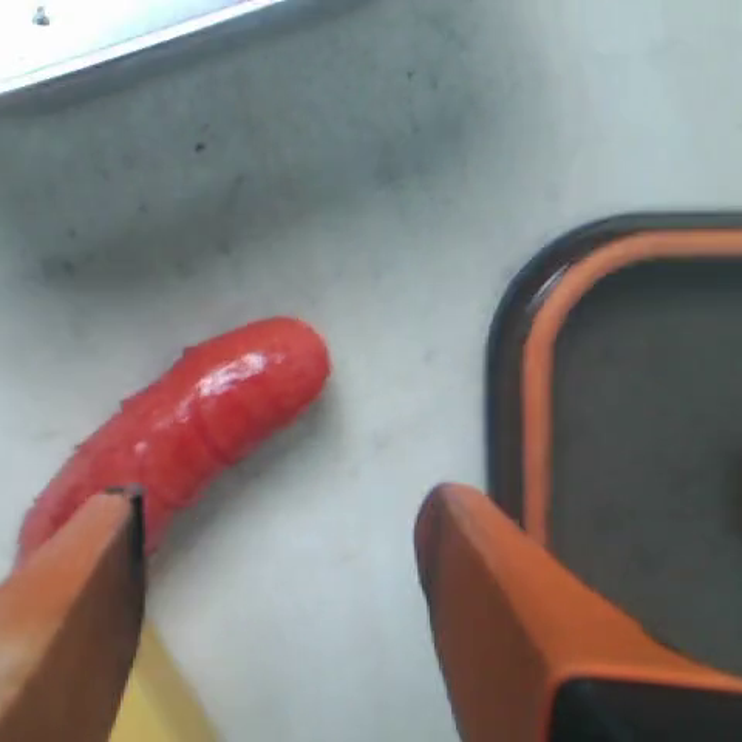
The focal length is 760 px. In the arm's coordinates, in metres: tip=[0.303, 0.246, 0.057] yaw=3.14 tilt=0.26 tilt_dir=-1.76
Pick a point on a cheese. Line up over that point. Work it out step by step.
Cheese: pixel (166, 701)
Going straight down, the gripper lands at: (274, 437)
Error right in the picture ≈ -0.025 m
Error up in the picture ≈ -0.056 m
Picture right, in the arm's axes = (cos(yaw), sin(yaw)) = (cos(3.14), sin(3.14)) = (-1.000, 0.002)
Picture up, in the arm's axes = (-sin(yaw), cos(yaw)) = (-0.002, -1.000)
Move = error right * picture right + error up * picture up = -0.025 * (-1.000, 0.002) + (-0.056) * (-0.002, -1.000) = (0.025, 0.056) m
New position = tip + move = (0.303, 0.246) + (0.025, 0.056) = (0.328, 0.302) m
Distance to move = sqrt(0.025^2 + 0.056^2) = 0.061 m
Lined up before the move (within 0.02 m)? 0.061 >= 0.02, so no
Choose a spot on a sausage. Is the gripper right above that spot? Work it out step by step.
Sausage: pixel (192, 422)
Going straight down, the gripper lands at: (274, 437)
Error right in the picture ≈ -0.019 m
Error up in the picture ≈ 0.009 m
Picture right, in the arm's axes = (cos(yaw), sin(yaw)) = (cos(3.14), sin(3.14)) = (-1.000, 0.002)
Picture up, in the arm's axes = (-sin(yaw), cos(yaw)) = (-0.002, -1.000)
Move = error right * picture right + error up * picture up = -0.019 * (-1.000, 0.002) + 0.009 * (-0.002, -1.000) = (0.019, -0.009) m
New position = tip + move = (0.303, 0.246) + (0.019, -0.009) = (0.322, 0.237) m
Distance to move = sqrt(0.019^2 + (-0.009)^2) = 0.021 m
Lined up (within 0.02 m)? 0.021 >= 0.02, so no
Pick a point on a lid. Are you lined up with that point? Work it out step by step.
Lid: pixel (668, 419)
Going straight down, the gripper lands at: (274, 437)
Error right in the picture ≈ 0.105 m
Error up in the picture ≈ 0.003 m
Picture right, in the arm's axes = (cos(yaw), sin(yaw)) = (cos(3.14), sin(3.14)) = (-1.000, 0.002)
Picture up, in the arm's axes = (-sin(yaw), cos(yaw)) = (-0.002, -1.000)
Move = error right * picture right + error up * picture up = 0.105 * (-1.000, 0.002) + 0.003 * (-0.002, -1.000) = (-0.105, -0.003) m
New position = tip + move = (0.303, 0.246) + (-0.105, -0.003) = (0.198, 0.243) m
Distance to move = sqrt((-0.105)^2 + (-0.003)^2) = 0.105 m
Lined up (within 0.02 m)? 0.105 >= 0.02, so no
